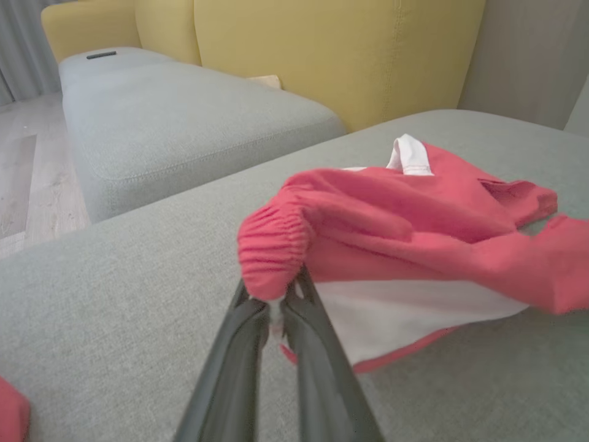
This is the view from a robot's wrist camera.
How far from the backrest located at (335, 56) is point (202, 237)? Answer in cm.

63.7

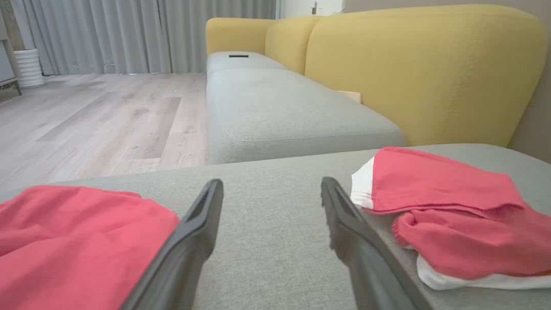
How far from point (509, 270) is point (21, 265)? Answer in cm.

37.8

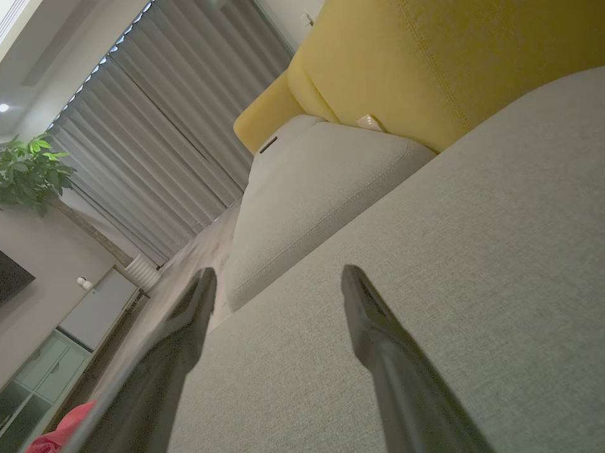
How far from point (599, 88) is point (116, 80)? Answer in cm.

409.7

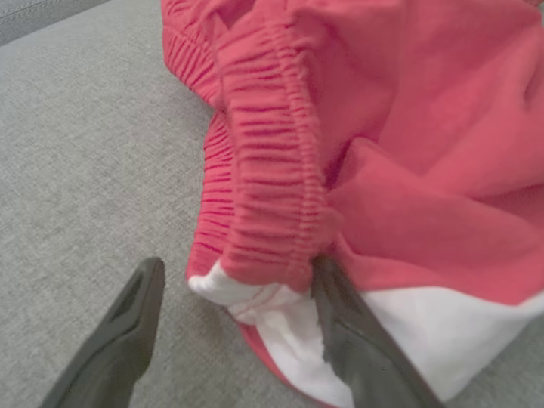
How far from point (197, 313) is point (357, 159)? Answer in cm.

6.6

